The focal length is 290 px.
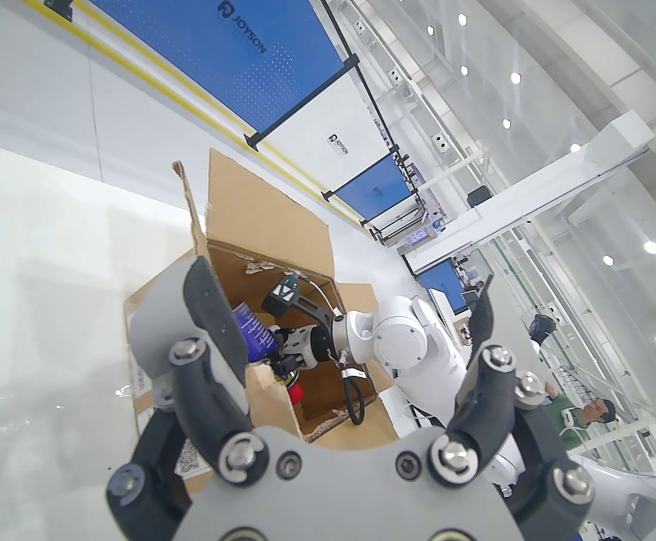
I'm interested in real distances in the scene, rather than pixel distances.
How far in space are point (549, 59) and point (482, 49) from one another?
1.761 meters

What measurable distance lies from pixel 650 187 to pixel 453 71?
18.969 ft

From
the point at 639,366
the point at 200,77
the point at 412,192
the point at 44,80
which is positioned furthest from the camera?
the point at 639,366

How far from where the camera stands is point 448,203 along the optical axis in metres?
7.552

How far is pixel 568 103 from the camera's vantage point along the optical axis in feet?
18.508

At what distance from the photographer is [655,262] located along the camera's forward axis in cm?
492.2

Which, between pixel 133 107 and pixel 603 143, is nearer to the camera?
pixel 133 107

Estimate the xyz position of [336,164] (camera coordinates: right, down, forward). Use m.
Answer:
(0.109, -1.255, 3.334)

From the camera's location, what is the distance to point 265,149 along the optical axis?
273.9cm

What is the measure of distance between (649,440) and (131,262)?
858.7 cm

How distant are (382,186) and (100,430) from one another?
4.230 meters

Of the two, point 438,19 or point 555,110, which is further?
point 438,19

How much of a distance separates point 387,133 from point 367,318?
3.211 meters

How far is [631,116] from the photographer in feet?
13.841

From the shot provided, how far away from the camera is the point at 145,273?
0.429m

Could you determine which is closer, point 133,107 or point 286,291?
point 286,291

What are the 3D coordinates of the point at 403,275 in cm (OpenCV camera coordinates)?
(166.8, 10.3, 621.0)

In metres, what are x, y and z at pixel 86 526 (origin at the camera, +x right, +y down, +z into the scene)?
(-0.217, 0.228, 0.246)

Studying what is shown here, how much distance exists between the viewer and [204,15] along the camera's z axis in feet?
5.285

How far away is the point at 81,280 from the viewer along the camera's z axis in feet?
1.149

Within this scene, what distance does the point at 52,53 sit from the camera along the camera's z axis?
1224 mm

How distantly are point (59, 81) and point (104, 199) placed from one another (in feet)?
4.404

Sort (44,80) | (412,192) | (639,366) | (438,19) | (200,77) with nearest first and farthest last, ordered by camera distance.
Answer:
1. (44,80)
2. (200,77)
3. (412,192)
4. (639,366)
5. (438,19)
